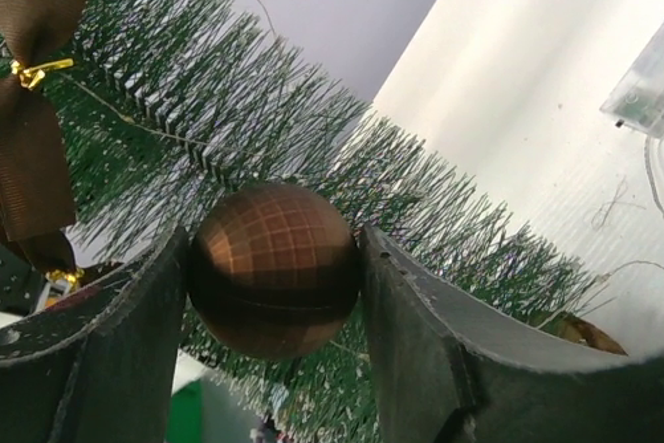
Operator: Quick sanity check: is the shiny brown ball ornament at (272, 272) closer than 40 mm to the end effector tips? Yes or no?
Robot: Yes
